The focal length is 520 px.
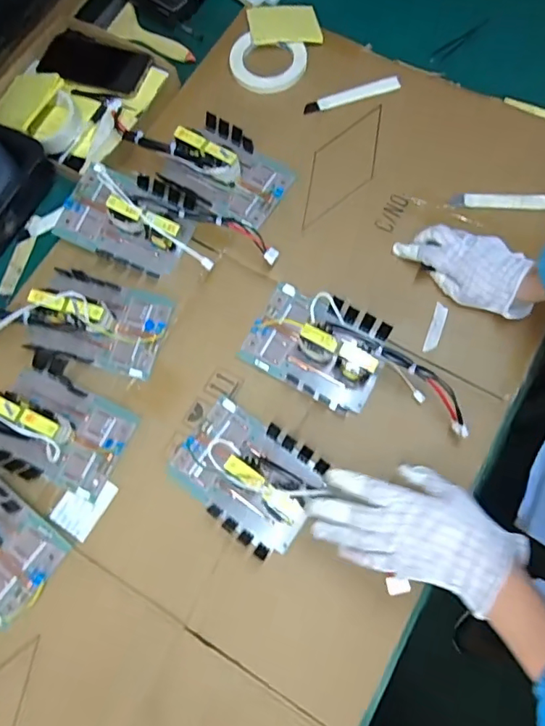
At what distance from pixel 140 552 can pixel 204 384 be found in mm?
204

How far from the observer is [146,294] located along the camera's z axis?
0.675m

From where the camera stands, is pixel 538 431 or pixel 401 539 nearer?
pixel 401 539

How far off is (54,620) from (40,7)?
0.841m

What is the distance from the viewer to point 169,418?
63.6 cm

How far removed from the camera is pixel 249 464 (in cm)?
56.7

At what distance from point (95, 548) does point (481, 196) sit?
2.130ft

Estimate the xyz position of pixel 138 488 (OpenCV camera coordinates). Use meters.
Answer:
(-0.159, 0.147, 0.624)

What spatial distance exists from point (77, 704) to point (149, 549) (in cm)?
16.3

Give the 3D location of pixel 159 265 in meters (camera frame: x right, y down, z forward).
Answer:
(-0.148, -0.129, 0.682)

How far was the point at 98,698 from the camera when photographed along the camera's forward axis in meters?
0.562

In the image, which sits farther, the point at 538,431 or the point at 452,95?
the point at 452,95

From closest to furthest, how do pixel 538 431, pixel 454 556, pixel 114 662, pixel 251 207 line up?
pixel 454 556 < pixel 114 662 < pixel 538 431 < pixel 251 207

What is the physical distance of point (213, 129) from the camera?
727mm

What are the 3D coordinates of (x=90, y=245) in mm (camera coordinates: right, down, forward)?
(-242, -158, 689)

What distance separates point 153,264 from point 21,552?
1.225ft

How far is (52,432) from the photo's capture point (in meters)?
0.585

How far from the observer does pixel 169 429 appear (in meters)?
0.630

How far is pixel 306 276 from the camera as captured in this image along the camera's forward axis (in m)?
0.684

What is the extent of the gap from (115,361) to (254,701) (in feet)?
1.333

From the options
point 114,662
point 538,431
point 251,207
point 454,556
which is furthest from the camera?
point 251,207

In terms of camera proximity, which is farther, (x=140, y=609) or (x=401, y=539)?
(x=140, y=609)

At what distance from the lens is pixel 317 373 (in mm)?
631
